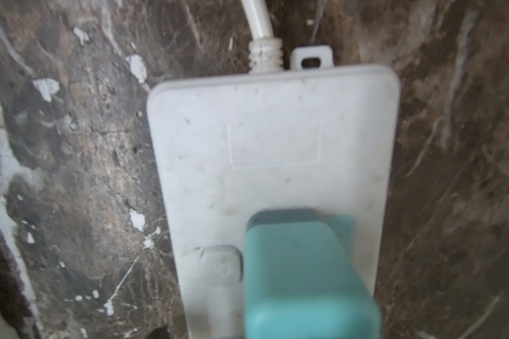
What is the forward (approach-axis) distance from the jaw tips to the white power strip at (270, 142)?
about 0.5 in

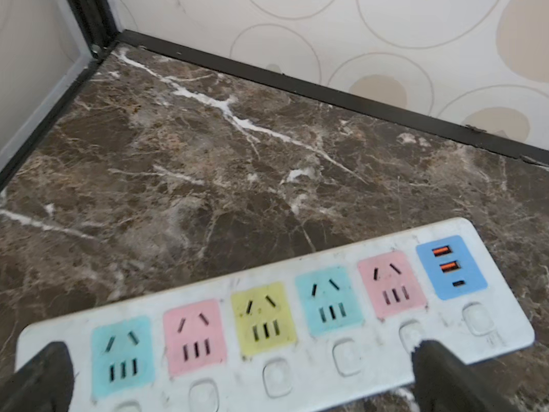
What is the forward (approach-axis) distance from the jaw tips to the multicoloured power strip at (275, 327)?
about 3.3 in

